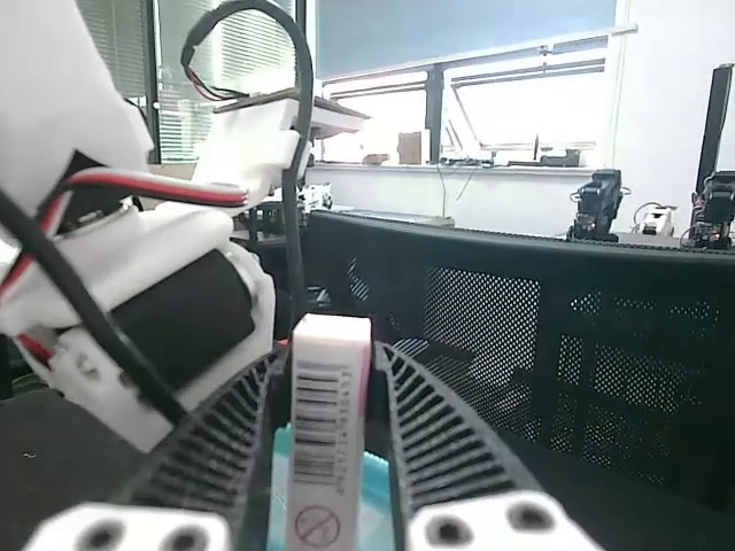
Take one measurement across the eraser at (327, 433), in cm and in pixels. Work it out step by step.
True size ~ 1.7 cm
Endpoints: (291, 431), (362, 435)
Apparent size = sqrt((362 - 291)**2 + (435 - 431)**2) = 71 px
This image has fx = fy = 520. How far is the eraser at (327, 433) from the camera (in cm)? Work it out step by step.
Depth = focal length * true size / apparent size = 520 * 1.7 / 71 = 12.5 cm
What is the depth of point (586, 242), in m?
0.398
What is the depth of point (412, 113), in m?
3.385
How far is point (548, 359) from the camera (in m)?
0.450
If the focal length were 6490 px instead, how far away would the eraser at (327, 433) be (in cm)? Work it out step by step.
Depth = focal length * true size / apparent size = 6490 * 1.7 / 71 = 155.4 cm
